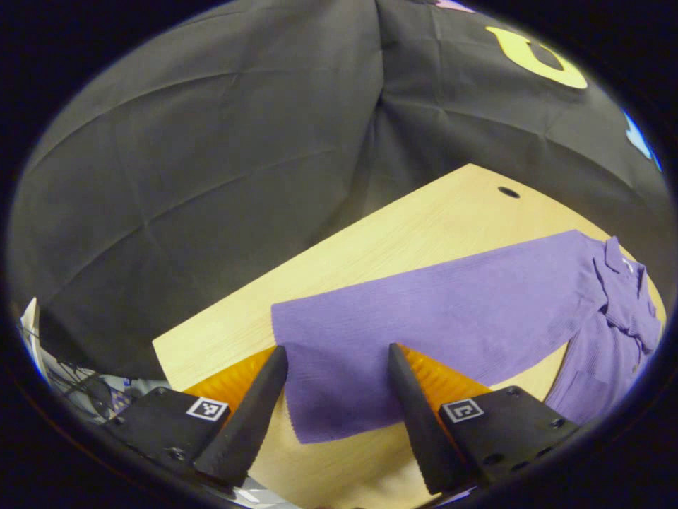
Query: What is the distance between the camera and the surface at x=352, y=404? Roughly is fine.
Result: About 12 cm.
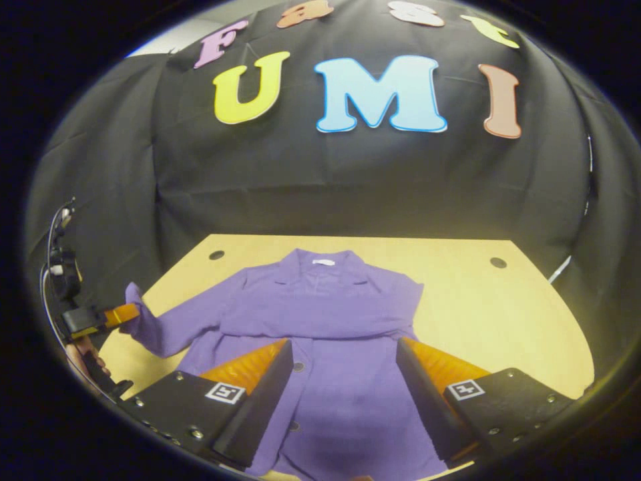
Query: What is the distance between the camera and the surface at x=377, y=104? Roughly is fine.
Result: About 43 cm.
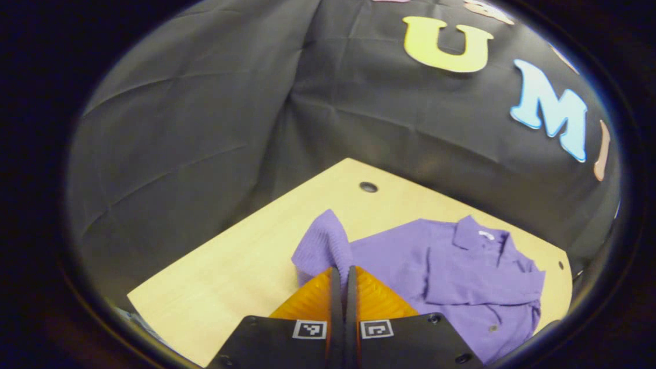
Query: What is the distance between the camera and the surface at x=297, y=227? Roughly is fine.
Result: About 35 cm.
